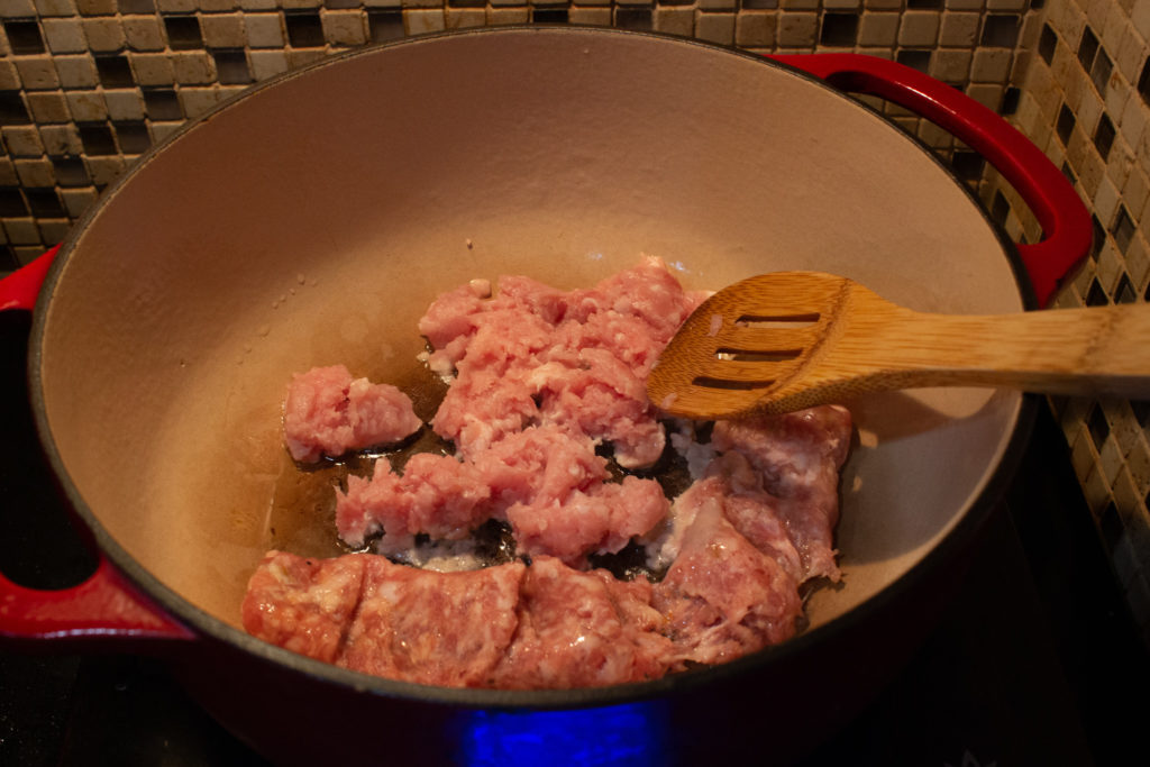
Can you estimate how long the dark rim of pot is, in cm? Tell me briefly.
Around 22.2 cm, longest side.
Between the pot handle @ [986, 143] and the dark rim of pot, which is nearer the lens? Tell me briefly.
Going with the dark rim of pot.
